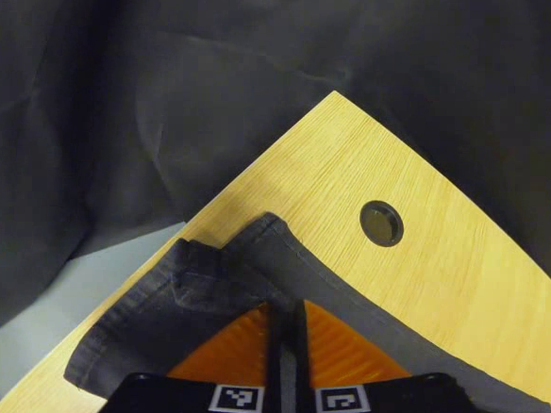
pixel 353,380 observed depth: 8.1 centimeters.
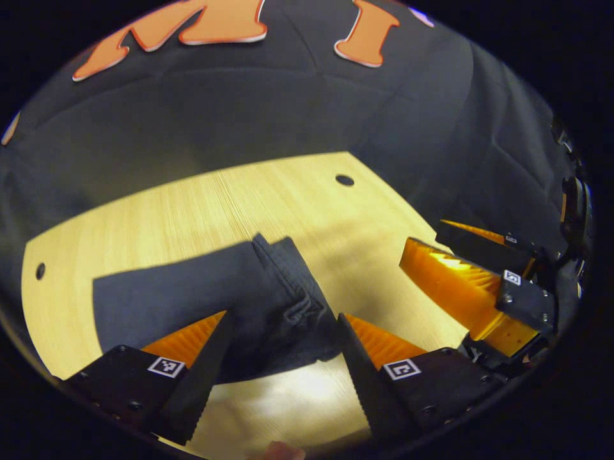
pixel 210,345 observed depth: 9.9 centimeters.
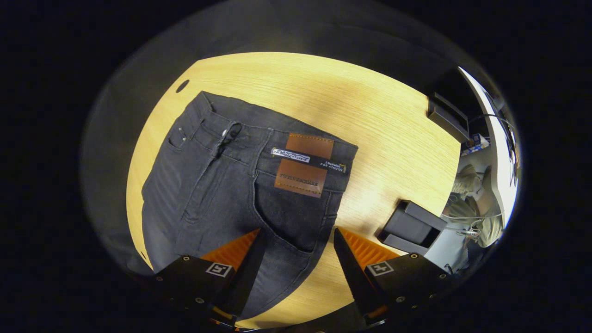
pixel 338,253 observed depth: 12.0 centimeters.
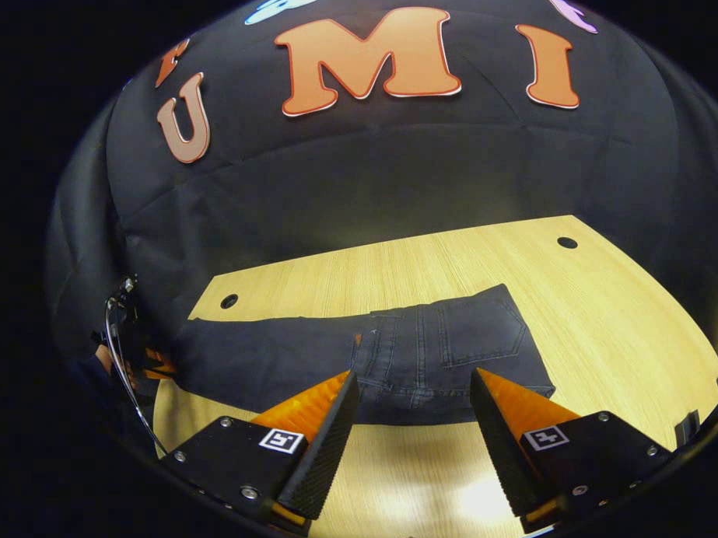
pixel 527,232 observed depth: 50.2 centimeters.
